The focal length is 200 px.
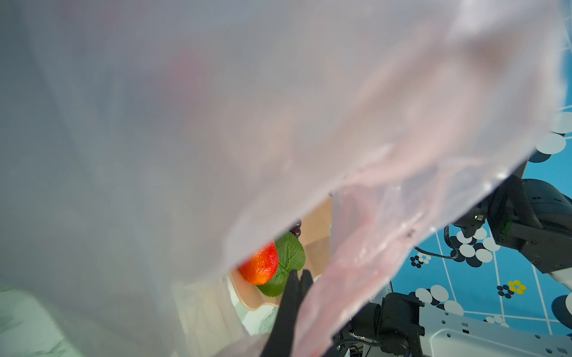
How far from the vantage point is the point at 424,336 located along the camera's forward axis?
13.03 inches

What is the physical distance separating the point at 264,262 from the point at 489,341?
354 millimetres

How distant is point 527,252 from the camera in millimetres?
221

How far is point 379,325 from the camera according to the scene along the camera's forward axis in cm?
39.2

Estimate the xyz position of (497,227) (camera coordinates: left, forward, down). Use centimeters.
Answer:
(-22.4, 22.5, 6.6)

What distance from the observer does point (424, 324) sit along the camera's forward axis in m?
0.34

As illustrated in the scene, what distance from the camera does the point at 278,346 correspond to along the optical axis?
6.1 cm

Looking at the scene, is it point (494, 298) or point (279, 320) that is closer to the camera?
point (279, 320)

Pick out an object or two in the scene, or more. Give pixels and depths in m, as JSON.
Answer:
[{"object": "red-orange fruit", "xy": [260, 265], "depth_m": 0.208}]

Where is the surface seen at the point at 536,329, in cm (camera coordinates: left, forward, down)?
(-60.7, 51.1, 39.4)

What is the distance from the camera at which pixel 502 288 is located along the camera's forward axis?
54.3 centimetres

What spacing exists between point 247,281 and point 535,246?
31.0cm

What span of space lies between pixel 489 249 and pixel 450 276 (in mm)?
133

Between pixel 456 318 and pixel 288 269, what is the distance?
302 mm

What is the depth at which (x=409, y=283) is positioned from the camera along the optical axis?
68.0cm

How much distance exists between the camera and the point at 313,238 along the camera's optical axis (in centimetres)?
35.3

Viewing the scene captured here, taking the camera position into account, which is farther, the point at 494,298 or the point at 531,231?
the point at 494,298

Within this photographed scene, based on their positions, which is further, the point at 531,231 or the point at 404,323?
the point at 404,323
